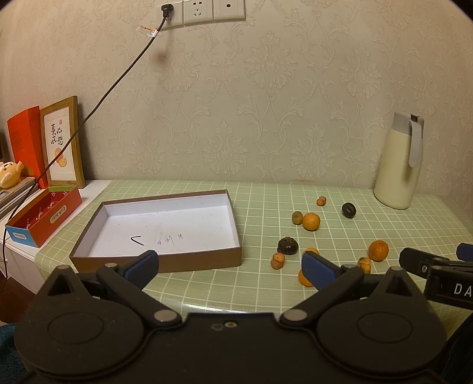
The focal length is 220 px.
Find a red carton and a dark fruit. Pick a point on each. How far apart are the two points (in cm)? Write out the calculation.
Red carton: at (58, 203), depth ≈ 48.1 cm
Dark fruit: at (288, 245), depth ≈ 39.4 cm
Offset in the image plane ≈ 60.0 cm
Depth offset = 48.1 - 39.4 = 8.7 cm
Total distance = √(offset in the image plane² + depth offset²) = √(60.0² + 8.7²) = 60.6 cm
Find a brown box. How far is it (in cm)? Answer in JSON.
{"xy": [191, 229], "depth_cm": 47.1}
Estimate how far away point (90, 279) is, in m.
0.080
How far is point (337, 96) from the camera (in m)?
0.521
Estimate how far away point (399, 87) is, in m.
0.459
